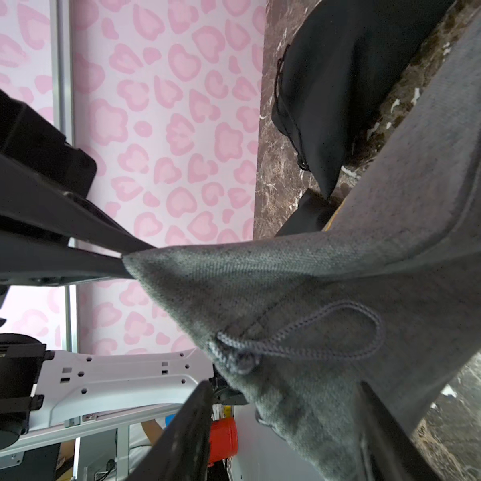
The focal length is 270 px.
[INFO] the thin grey drawstring at (241, 358) observed depth: 10 centimeters.
[INFO] required lateral move for the thin grey drawstring at (241, 358): Left.
[INFO] the black pouch at (353, 47) distance (gripper tips): 25 centimeters.
[INFO] vertical error from the gripper's centerline to the grey pouch at (286, 344), wrist view: Up 1 centimeter.
